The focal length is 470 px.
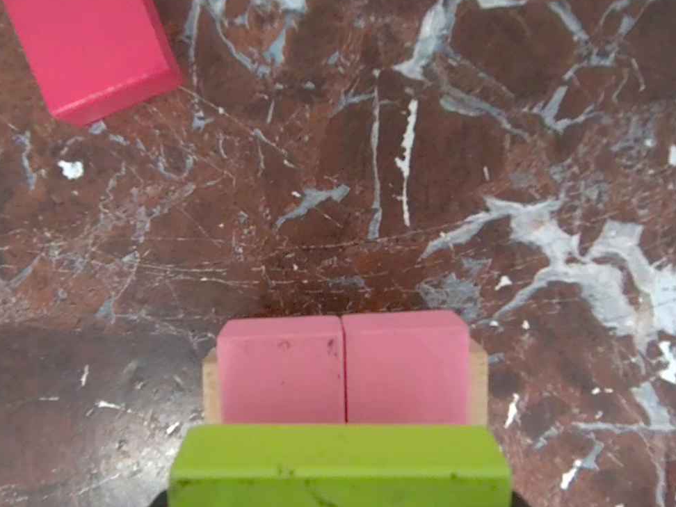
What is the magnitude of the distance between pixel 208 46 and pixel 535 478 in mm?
152

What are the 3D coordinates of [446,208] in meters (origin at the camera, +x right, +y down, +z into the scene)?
(0.031, -0.012, 0.135)

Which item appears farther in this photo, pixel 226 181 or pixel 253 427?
pixel 226 181

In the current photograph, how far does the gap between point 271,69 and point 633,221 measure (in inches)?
4.42

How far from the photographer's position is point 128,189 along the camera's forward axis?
12.9cm

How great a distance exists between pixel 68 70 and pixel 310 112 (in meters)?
0.06

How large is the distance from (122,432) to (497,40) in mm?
149

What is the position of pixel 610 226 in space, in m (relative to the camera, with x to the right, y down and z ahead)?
(0.080, -0.008, 0.138)

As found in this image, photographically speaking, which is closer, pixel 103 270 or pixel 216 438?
pixel 216 438

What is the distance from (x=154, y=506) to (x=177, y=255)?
0.06 metres

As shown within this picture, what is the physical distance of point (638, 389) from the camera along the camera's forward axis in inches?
5.71

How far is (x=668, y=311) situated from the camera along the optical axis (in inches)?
5.62

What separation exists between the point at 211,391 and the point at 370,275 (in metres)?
0.05

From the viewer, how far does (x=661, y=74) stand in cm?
13.4

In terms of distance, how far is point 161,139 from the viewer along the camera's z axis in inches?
5.03

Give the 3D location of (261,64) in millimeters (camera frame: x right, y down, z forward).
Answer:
(-21, -48, 127)

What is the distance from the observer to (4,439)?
5.31 inches

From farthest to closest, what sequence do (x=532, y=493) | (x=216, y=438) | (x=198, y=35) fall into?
(x=532, y=493), (x=198, y=35), (x=216, y=438)

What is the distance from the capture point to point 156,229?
131 mm

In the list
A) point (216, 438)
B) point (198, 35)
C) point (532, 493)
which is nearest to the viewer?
point (216, 438)

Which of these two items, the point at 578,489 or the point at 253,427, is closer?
the point at 253,427

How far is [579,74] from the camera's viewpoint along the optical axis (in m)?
0.13

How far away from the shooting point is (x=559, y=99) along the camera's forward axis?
0.437 ft
